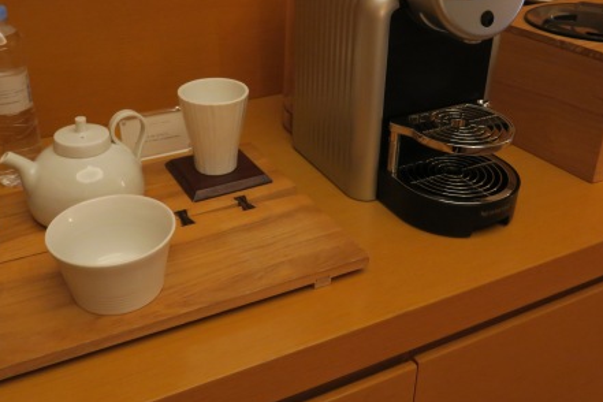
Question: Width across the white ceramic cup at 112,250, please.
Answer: 11 cm

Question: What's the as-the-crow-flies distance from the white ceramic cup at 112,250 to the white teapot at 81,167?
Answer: 9 cm

